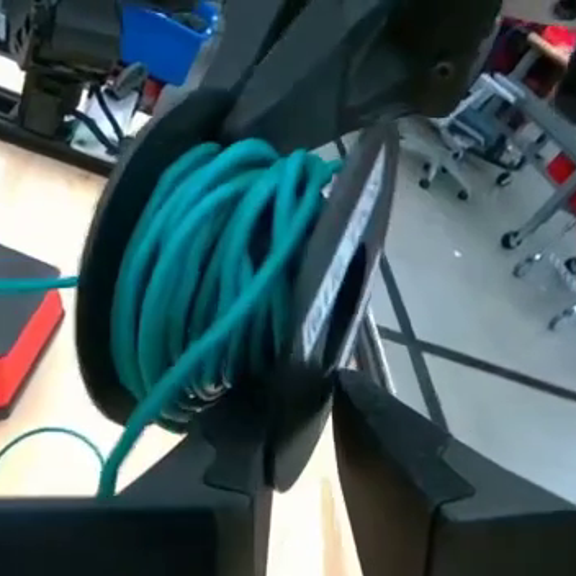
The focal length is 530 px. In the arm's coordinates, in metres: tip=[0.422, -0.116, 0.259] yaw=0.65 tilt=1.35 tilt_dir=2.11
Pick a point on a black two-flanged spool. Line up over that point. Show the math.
Black two-flanged spool: pixel (346, 238)
Spot straight below the gripper: (306, 388)
Gap right in the picture ≈ -0.012 m (as if seen from straight overhead; perspective puts the point's pixel right of the landing spot)
Gap up in the picture ≈ -0.002 m
Picture right, in the arm's axes = (cos(yaw), sin(yaw)) = (cos(0.65), sin(0.65)) = (0.796, 0.605)
Picture up, in the arm's axes = (-sin(yaw), cos(yaw)) = (-0.605, 0.796)
Move = gap right × picture right + gap up × picture up = -0.012 × (0.796, 0.605) + (-0.002) × (-0.605, 0.796) = (-0.008, -0.009) m
Target = tip + move = (0.422, -0.116) + (-0.008, -0.009) = (0.414, -0.125) m
Length of the move = √((-0.008)² + (-0.009)²) = 0.012 m
Already lined up (within 0.02 m)? 0.012 < 0.02, so yes
